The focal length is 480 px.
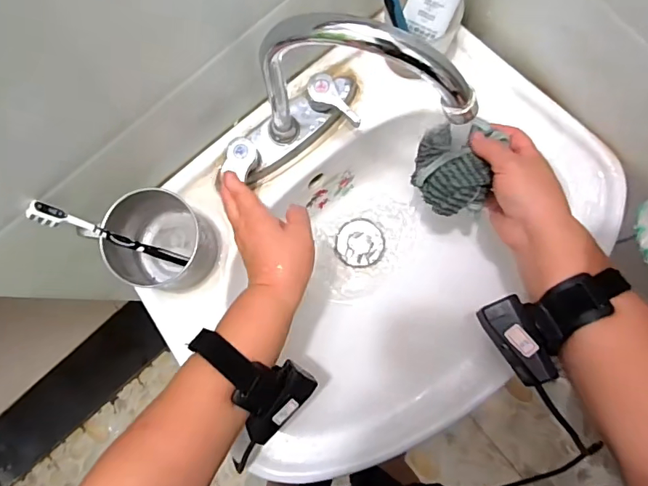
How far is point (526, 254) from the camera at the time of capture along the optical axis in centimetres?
39.9

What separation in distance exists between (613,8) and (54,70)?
426 mm

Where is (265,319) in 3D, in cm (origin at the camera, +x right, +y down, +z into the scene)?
(-4.8, 6.2, 39.3)

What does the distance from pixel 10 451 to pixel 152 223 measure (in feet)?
3.586

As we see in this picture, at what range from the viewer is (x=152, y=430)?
323mm

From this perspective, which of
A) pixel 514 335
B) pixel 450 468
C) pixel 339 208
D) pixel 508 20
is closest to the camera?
pixel 514 335

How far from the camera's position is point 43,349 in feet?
4.881

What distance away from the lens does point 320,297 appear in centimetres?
61.7

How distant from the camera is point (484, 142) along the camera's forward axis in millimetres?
437

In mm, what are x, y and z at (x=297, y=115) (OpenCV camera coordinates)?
(-28, -135, 512)

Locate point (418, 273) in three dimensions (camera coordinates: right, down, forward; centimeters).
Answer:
(11.6, 3.8, 59.5)

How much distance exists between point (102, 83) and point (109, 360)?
3.357 ft

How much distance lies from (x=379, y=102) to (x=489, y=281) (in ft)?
0.774

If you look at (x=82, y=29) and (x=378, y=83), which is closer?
(x=82, y=29)

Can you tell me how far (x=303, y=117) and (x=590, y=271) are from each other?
0.307 m

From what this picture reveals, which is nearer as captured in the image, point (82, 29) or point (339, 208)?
point (82, 29)

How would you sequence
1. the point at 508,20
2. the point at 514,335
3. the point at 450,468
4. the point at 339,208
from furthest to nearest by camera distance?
the point at 450,468 → the point at 339,208 → the point at 508,20 → the point at 514,335

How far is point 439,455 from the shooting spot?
1189 millimetres

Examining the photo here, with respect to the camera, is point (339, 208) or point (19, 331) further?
point (19, 331)

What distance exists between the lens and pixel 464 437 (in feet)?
3.993

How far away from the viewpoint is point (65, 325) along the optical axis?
1.512 meters

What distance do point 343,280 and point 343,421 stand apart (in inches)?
7.04

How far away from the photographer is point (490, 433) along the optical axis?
120.0 centimetres
